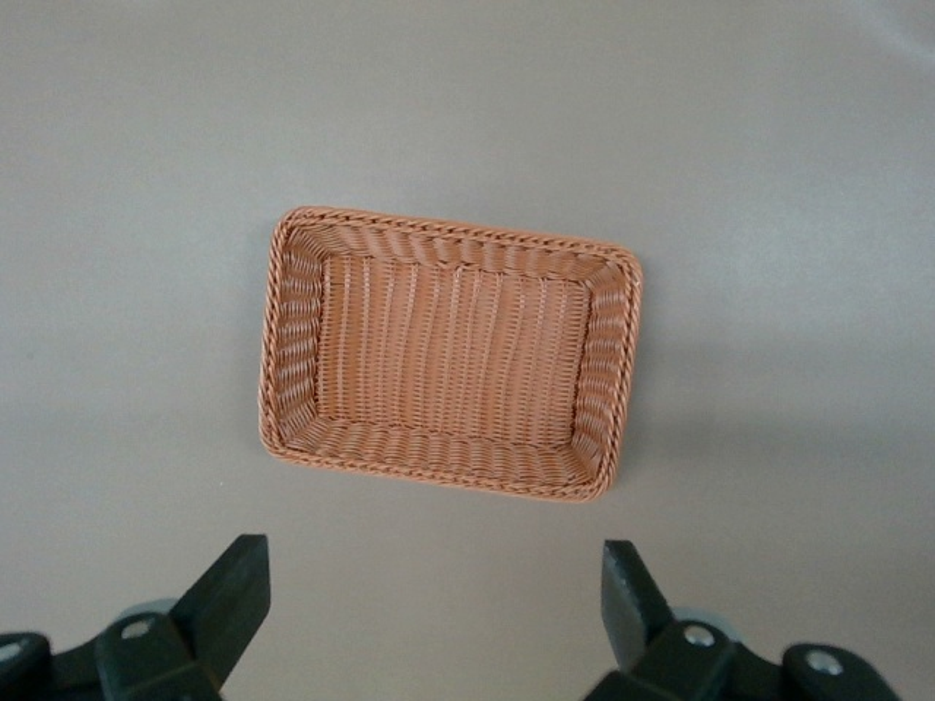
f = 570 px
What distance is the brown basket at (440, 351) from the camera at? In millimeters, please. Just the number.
584
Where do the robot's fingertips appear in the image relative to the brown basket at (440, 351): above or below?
below
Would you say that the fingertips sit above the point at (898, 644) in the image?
yes
